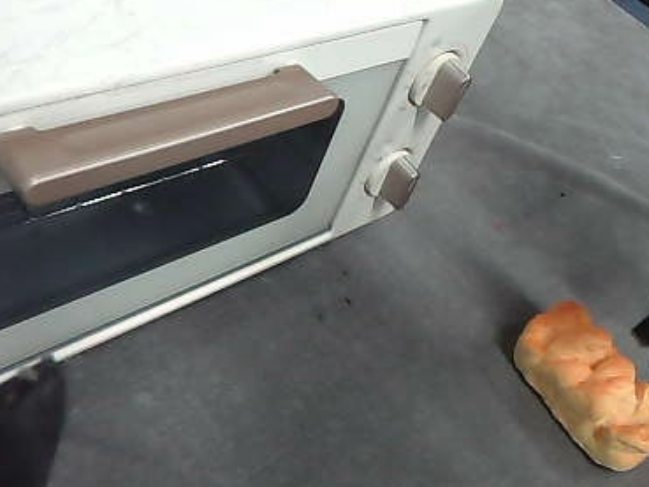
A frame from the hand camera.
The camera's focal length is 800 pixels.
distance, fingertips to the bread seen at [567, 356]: 392 mm
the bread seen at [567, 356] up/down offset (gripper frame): down by 198 mm
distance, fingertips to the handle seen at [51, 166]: 170 mm
